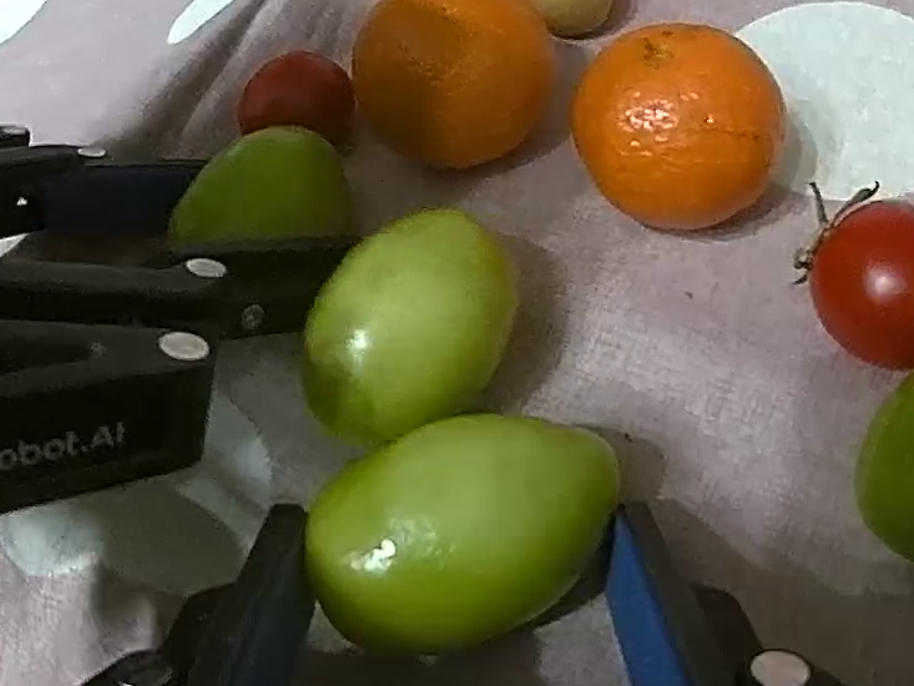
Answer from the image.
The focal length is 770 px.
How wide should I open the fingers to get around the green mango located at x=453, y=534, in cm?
Somewhere near 3.2 centimeters.

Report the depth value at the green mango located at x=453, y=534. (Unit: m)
Close to 0.101 meters.

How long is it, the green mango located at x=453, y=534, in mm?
My estimate is 49 millimeters.

